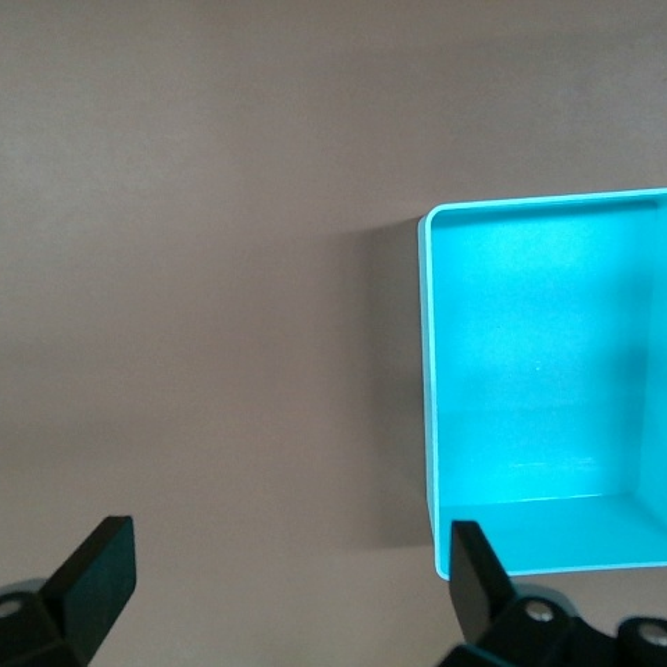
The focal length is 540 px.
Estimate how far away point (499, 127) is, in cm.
47.9
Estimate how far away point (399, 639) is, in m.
0.60
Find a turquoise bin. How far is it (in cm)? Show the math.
Pixel: (431, 377)
Opposite edges: (584, 195), (598, 569)
Size in the image = √((598 − 584)² + (569 − 195)²) = 374 px
Actual size ≈ 33.0 cm
Depth = focal length × actual size / size in the image = 540 × 33.0 / 374 = 47.6 cm
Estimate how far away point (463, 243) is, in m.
0.50
